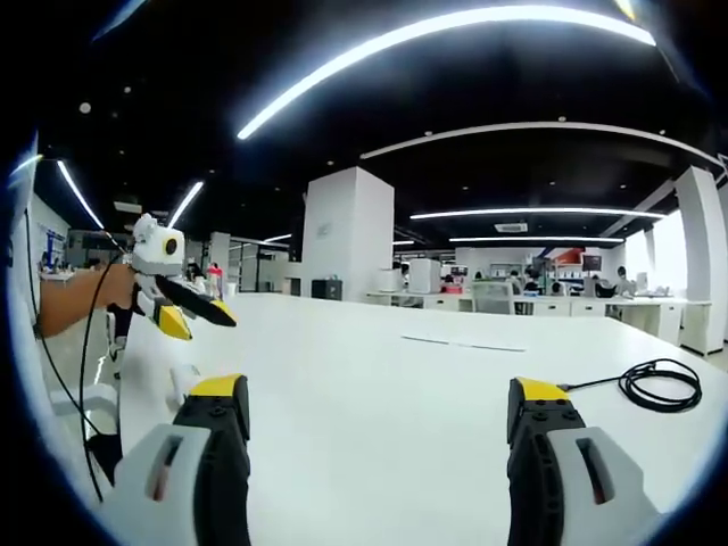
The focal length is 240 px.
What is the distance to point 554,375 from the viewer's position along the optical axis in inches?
10.73

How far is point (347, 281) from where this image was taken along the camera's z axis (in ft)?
10.796

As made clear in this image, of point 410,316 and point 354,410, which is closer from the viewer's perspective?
point 354,410

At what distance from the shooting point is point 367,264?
3.535 m

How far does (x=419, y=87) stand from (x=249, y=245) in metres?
5.186

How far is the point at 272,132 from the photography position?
8.390ft

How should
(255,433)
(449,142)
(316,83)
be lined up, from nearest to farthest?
(255,433) < (316,83) < (449,142)

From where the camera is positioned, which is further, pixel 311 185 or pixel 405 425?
pixel 311 185

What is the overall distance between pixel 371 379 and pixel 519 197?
4.934m

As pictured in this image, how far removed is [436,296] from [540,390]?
8.437ft

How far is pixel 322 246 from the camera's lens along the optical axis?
3572 millimetres

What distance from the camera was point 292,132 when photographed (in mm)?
2626

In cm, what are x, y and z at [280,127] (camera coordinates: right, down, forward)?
(-125.8, -194.6, 249.4)

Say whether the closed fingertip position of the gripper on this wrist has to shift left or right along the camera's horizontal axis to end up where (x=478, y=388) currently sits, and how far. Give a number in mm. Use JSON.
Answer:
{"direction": "right", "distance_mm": 123}

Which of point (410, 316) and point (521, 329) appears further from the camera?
point (410, 316)

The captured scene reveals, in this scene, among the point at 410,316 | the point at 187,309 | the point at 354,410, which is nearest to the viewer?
the point at 354,410

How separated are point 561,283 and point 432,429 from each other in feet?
21.414

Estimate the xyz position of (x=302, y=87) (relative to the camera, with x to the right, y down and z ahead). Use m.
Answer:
(-0.707, -1.791, 1.643)

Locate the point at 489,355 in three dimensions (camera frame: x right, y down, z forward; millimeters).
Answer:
(220, 153, 418)

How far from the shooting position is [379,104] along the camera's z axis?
2180 mm

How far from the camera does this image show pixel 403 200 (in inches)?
192.16

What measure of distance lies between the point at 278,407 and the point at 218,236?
6340 mm

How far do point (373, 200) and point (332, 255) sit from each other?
1097 mm

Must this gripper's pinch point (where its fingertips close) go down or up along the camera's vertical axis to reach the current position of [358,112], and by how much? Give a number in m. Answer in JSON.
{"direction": "up", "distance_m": 1.989}

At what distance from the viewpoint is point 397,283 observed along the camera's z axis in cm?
318.4

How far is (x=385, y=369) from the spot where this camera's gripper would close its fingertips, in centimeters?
25.3

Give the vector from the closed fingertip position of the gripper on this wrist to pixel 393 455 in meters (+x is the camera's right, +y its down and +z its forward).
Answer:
(0.001, 0.086, 0.025)
